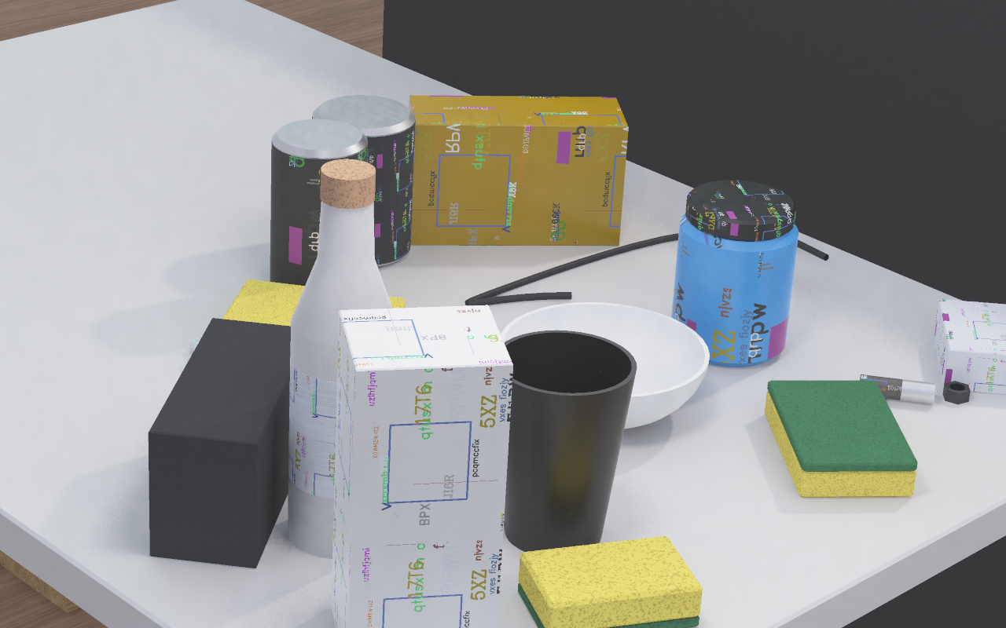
1. What's the depth to the sponge at pixel (839, 439) in meters? A rough figure will do.
1.5 meters
2. Which one is less deep in the scene, the nut at pixel (956, 392) or the spot at pixel (411, 613)?
the spot at pixel (411, 613)
3. what's the real distance the spot at pixel (411, 613) to the nut at pixel (956, 392)
In meters, please. A rough figure will do.
0.5 meters
